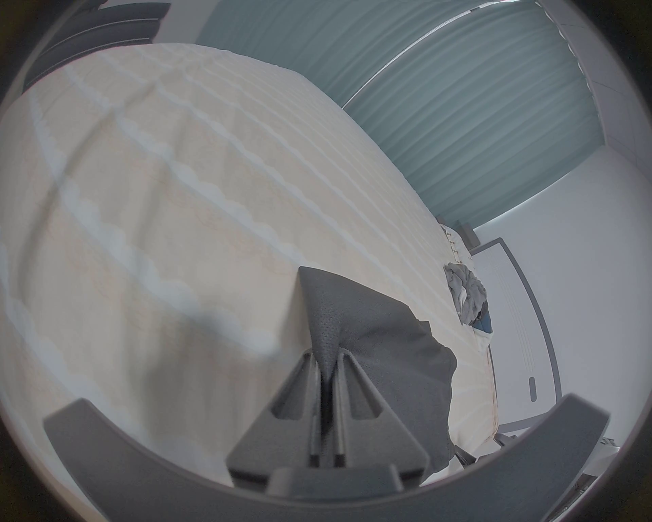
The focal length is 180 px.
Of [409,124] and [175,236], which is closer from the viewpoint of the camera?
[175,236]

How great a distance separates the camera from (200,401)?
0.205 feet

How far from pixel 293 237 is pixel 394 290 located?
169 millimetres

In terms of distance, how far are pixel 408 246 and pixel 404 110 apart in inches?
51.96

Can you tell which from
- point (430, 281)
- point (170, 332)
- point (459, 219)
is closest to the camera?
point (170, 332)

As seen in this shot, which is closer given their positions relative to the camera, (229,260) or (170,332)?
(170,332)

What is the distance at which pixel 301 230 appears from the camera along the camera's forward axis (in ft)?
0.560

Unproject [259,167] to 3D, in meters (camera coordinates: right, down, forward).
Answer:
(-0.068, -0.099, 0.165)

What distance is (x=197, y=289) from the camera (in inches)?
3.49

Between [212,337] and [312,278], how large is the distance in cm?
8.2

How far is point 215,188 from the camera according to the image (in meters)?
0.122

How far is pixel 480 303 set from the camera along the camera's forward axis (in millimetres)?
511

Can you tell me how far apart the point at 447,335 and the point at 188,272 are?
0.479 meters

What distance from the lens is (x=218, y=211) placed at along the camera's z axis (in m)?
0.118

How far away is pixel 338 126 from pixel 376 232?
1.490ft

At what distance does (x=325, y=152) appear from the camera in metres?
0.299

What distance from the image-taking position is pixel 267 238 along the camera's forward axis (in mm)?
140

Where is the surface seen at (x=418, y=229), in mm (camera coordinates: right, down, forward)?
(311, -108, 542)

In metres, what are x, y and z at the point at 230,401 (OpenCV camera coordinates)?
(-0.050, 0.075, 0.072)

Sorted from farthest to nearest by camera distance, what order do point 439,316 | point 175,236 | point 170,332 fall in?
point 439,316, point 175,236, point 170,332

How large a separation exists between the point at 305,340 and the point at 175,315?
3.38 inches

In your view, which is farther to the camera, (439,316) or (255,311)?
(439,316)

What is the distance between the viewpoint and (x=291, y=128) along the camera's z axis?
0.827 ft
